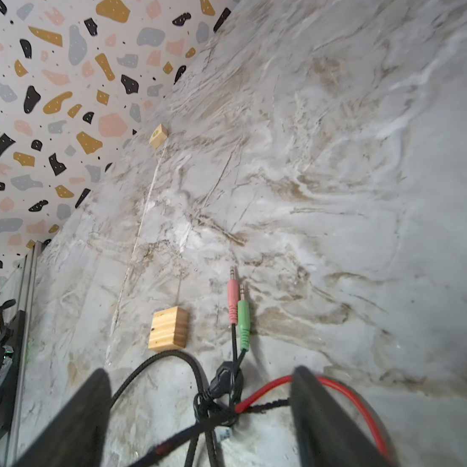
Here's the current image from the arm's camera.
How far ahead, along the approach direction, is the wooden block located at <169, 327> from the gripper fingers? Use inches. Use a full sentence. The forward distance from the fingertips along the approach axis to the wooden block located at <169, 327> is 4.4 inches.
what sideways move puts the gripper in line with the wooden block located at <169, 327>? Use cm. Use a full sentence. To line the gripper up with the wooden block located at <169, 327>, it needs to move 2.4 centimeters to the left.
